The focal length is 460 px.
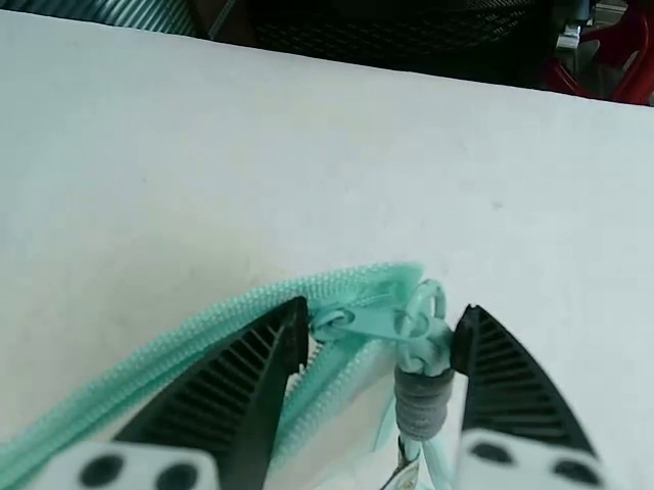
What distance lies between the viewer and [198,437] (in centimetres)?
8.1

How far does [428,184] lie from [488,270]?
7.2cm

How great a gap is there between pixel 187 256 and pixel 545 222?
24.4cm

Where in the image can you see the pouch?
(185, 352)

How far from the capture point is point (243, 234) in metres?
0.313

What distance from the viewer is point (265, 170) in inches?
12.90

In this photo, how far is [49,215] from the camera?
317mm

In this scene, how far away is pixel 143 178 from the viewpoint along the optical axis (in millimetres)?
326

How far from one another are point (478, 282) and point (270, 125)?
0.185m

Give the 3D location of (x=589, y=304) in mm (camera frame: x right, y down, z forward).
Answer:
(163, 38, 298)

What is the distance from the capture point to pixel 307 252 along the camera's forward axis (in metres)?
0.308

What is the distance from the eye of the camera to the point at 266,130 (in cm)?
33.8

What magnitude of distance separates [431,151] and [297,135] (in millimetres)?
98

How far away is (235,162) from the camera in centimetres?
33.0

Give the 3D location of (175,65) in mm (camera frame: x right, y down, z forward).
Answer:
(-125, -138, 356)
